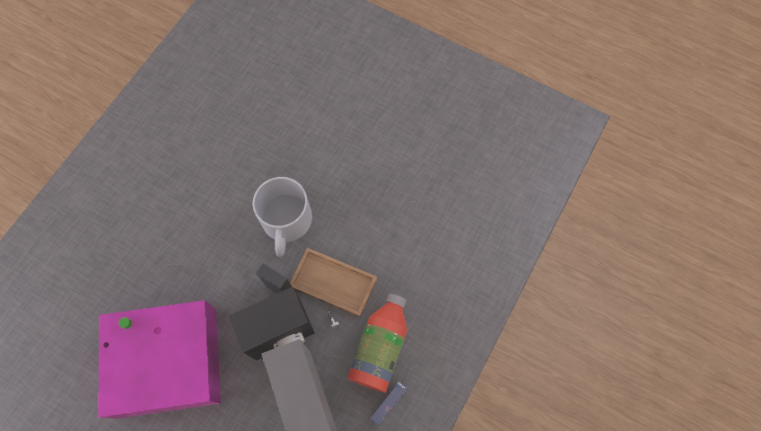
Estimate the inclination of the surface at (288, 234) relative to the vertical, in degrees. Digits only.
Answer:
0
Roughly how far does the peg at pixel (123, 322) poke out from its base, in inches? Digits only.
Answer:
0.5
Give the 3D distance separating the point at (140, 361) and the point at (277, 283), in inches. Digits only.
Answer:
9.0
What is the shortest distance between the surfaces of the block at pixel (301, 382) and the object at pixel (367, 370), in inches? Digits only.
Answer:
1.6
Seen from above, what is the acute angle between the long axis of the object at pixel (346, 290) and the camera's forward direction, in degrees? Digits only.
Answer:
66
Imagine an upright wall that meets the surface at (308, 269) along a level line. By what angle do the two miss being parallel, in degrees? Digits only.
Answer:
89
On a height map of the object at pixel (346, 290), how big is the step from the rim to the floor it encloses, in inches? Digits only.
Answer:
0.3
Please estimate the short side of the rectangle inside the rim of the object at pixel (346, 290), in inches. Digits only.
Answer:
2.3
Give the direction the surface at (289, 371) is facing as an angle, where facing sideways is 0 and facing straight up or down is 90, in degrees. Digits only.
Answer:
90
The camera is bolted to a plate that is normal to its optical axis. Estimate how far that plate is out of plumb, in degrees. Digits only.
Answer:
70
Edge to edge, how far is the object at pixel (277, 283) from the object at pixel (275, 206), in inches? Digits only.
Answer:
1.1
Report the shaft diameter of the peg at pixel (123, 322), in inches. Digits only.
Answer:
0.6
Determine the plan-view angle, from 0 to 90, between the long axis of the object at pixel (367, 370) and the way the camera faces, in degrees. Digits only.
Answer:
21
